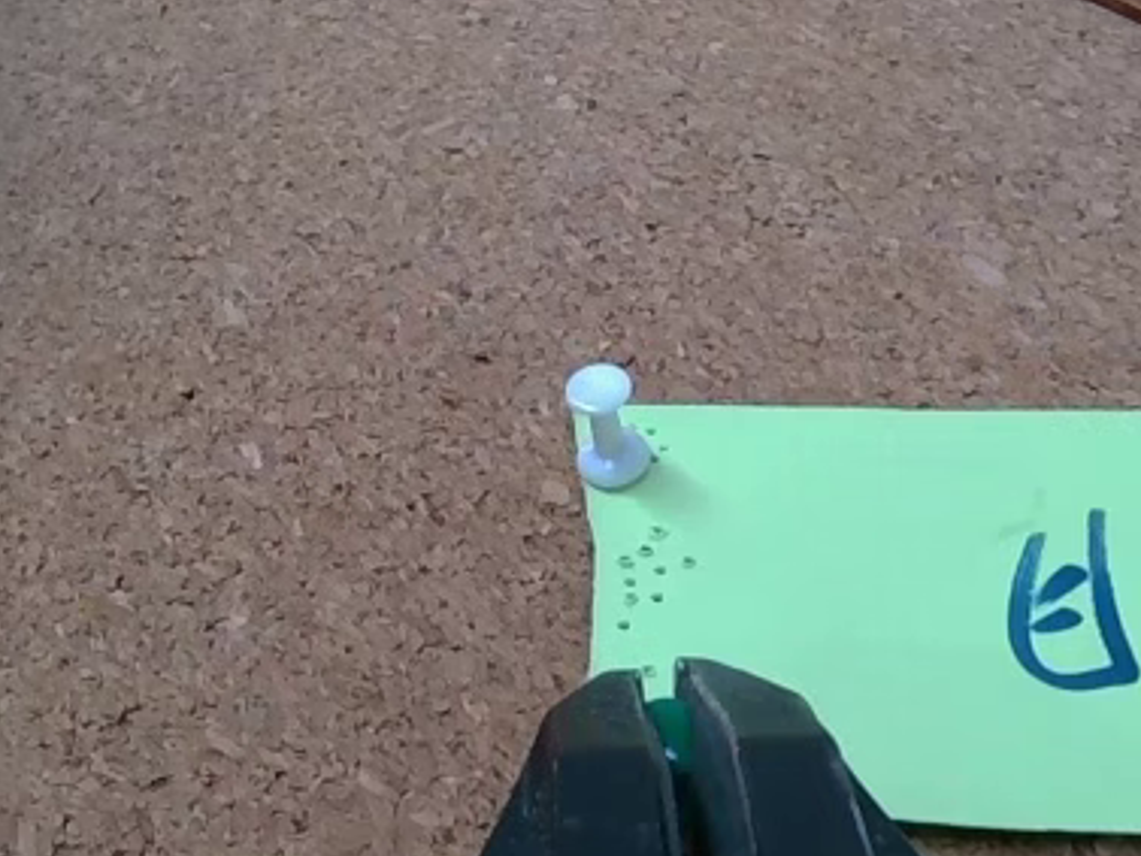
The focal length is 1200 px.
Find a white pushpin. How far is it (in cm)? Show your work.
Position in the image: (612, 461)
Edge pixels: (599, 363), (620, 488)
Size in the image = sqrt((620 - 599)**2 + (488 - 363)**2) = 127 px
Real size ~ 1.4 cm
Distance from the camera = focal length * real size / size in the image = 1200 * 1.4 / 127 = 13.2 cm
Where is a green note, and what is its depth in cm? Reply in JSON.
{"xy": [1057, 624], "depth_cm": 11.9}
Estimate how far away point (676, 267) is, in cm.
15.3
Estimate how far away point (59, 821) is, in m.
0.113
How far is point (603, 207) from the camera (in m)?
0.161
